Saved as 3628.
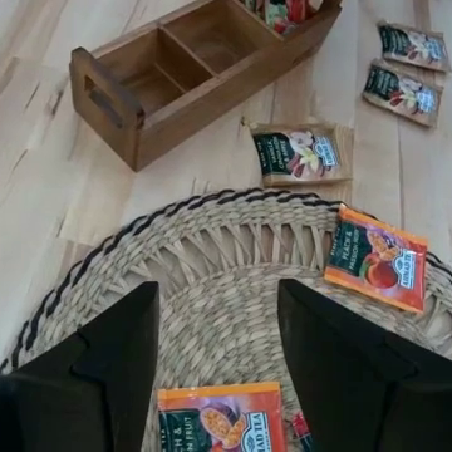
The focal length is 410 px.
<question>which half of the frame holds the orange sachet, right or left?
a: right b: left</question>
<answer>a: right</answer>
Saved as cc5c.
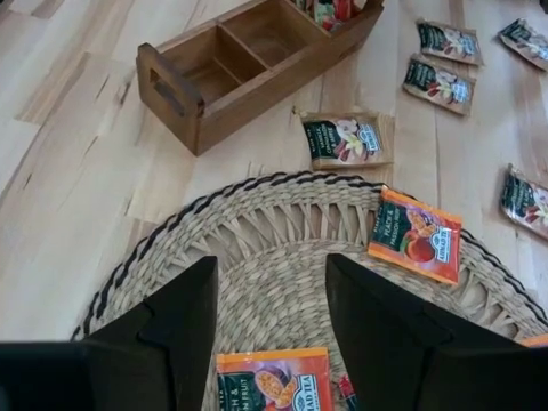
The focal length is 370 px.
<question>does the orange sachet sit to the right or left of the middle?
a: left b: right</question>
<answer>b: right</answer>
